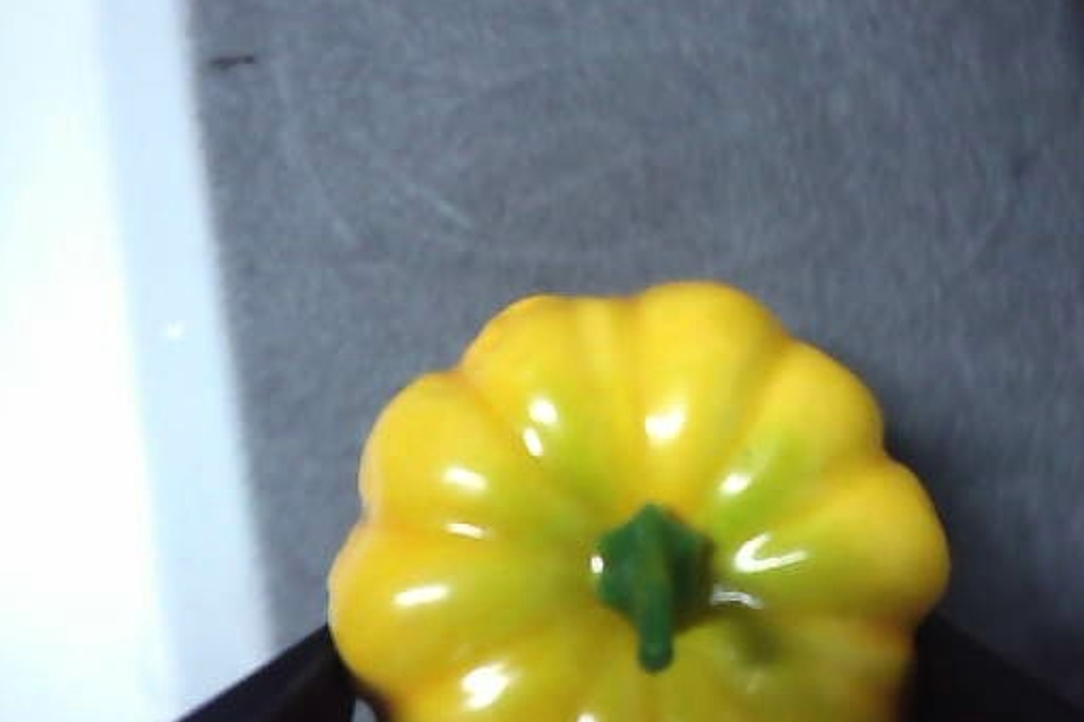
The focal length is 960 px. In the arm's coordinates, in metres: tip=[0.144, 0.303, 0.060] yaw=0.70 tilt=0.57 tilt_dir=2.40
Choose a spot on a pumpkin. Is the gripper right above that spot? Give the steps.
Pumpkin: pixel (637, 588)
Going straight down, the gripper lands at: (635, 649)
Offset right in the image ≈ 0.002 m
Offset up in the image ≈ 0.007 m
Image right, in the arm's axes = (cos(yaw), sin(yaw)) = (cos(0.70), sin(0.70)) = (0.765, 0.644)
Image up, in the arm's axes = (-sin(yaw), cos(yaw)) = (-0.644, 0.765)
Move = offset right * image right + offset up * image up = 0.002 * (0.765, 0.644) + 0.007 * (-0.644, 0.765) = (-0.003, 0.007) m
New position = tip + move = (0.144, 0.303) + (-0.003, 0.007) = (0.141, 0.310) m
Distance to move = sqrt((-0.003)^2 + 0.007^2) = 0.008 m
Lined up (within 0.02 m)? 0.008 < 0.02, so yes
